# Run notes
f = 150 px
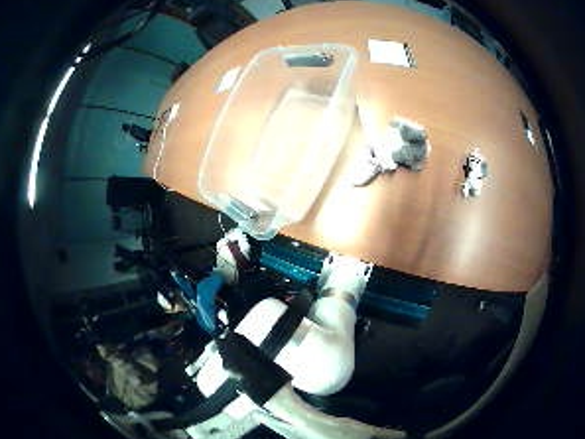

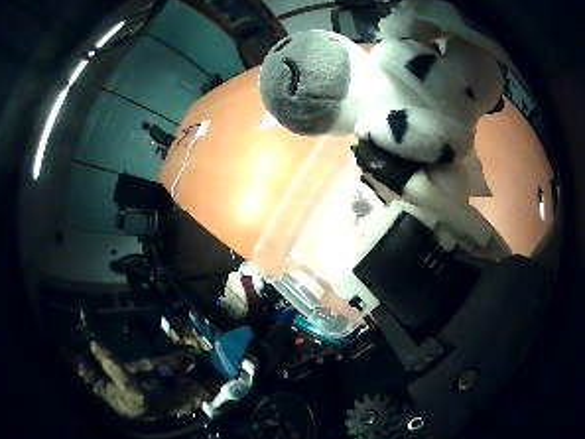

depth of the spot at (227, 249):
190.3 cm
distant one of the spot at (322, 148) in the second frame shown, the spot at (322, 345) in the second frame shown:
The spot at (322, 345) in the second frame shown
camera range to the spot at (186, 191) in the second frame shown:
100.1 cm
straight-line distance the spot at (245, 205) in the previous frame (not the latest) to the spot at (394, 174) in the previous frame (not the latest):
38.3 cm
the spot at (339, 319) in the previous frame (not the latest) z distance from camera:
21.3 cm
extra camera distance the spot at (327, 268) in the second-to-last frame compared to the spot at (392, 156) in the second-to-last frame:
16.2 cm
